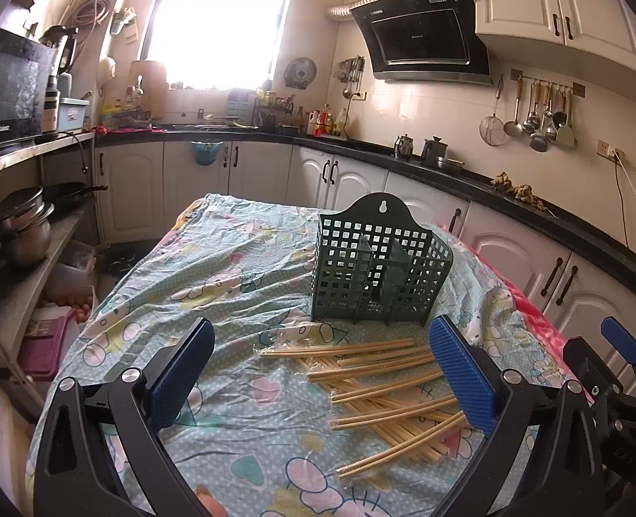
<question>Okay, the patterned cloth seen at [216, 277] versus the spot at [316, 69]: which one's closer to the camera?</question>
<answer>The patterned cloth seen at [216, 277].</answer>
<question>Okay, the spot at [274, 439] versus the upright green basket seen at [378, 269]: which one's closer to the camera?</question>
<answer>The spot at [274, 439].</answer>
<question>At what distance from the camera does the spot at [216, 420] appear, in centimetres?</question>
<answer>18.9 cm.</answer>
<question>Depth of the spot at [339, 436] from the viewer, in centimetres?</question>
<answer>19.3 cm.</answer>
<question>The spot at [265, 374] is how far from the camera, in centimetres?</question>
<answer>24.9 cm.</answer>
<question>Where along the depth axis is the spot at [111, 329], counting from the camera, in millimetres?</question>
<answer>236 mm.</answer>
